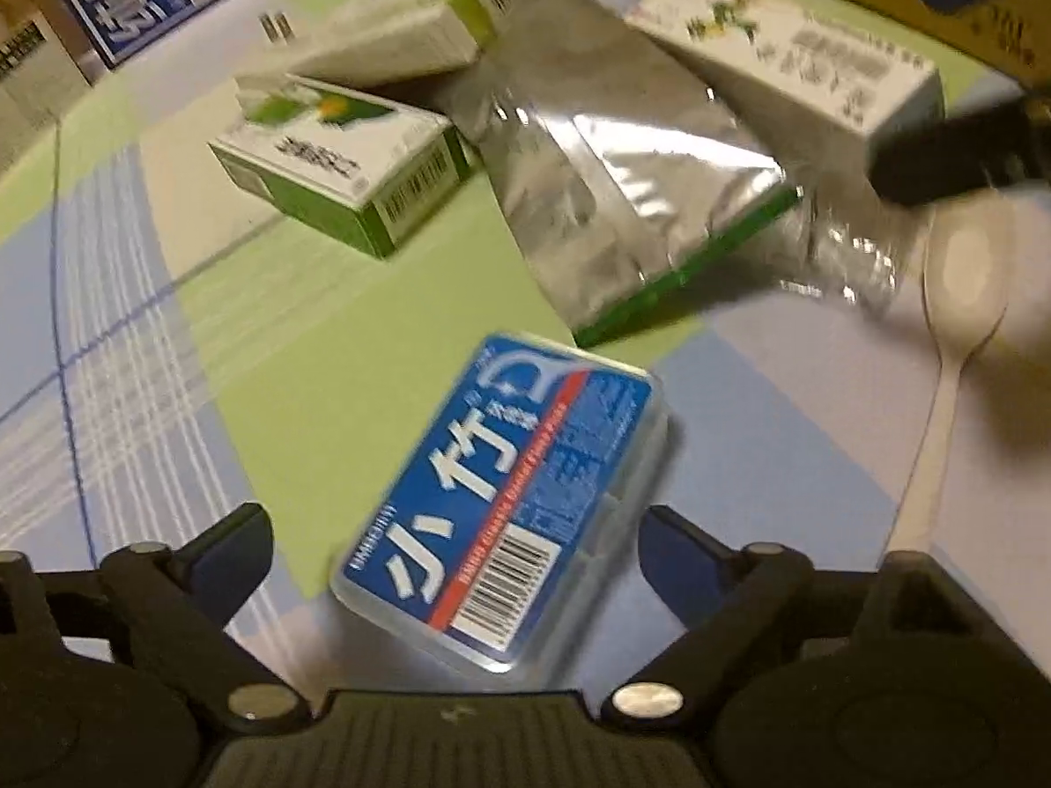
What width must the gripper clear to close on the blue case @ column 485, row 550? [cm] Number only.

5.2

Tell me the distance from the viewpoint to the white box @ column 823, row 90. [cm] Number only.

15.2

